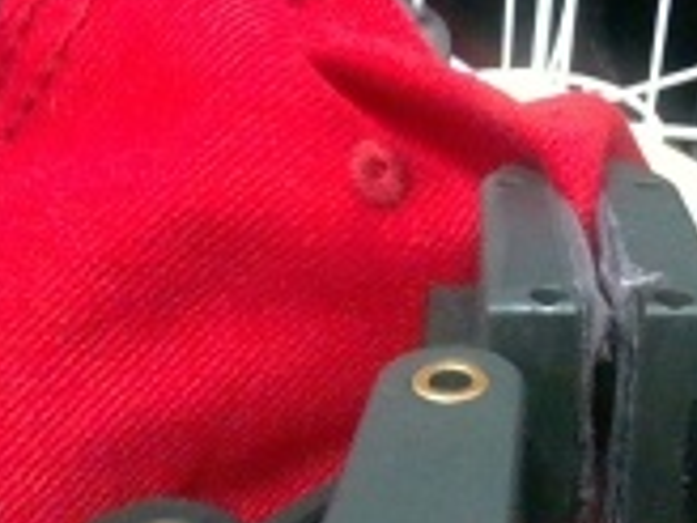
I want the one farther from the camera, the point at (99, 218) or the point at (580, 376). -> Between the point at (99, 218) and the point at (580, 376), the one lying at greater depth is the point at (99, 218).
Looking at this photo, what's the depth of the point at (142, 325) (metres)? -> The point at (142, 325) lies at roughly 0.122 meters from the camera.
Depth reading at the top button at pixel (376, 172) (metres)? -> The camera sees the top button at pixel (376, 172) at a depth of 0.112 meters.
